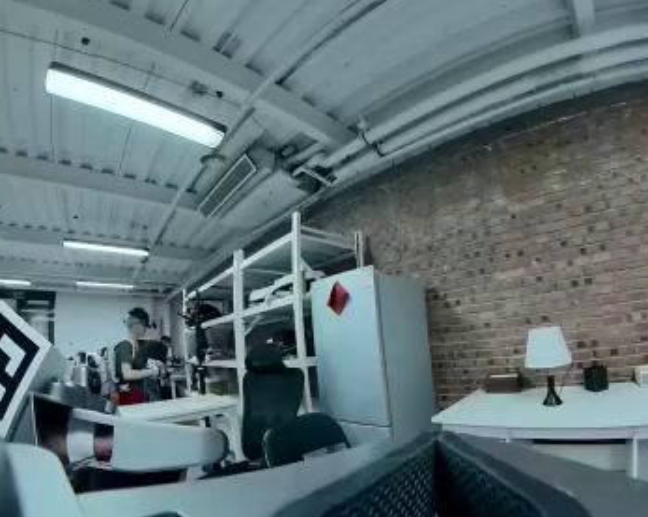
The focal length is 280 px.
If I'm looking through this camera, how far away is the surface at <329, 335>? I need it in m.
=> 1.64
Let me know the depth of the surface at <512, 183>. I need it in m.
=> 1.48
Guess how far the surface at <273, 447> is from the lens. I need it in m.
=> 1.16
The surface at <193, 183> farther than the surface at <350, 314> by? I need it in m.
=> 1.79
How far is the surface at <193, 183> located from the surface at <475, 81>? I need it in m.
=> 3.02
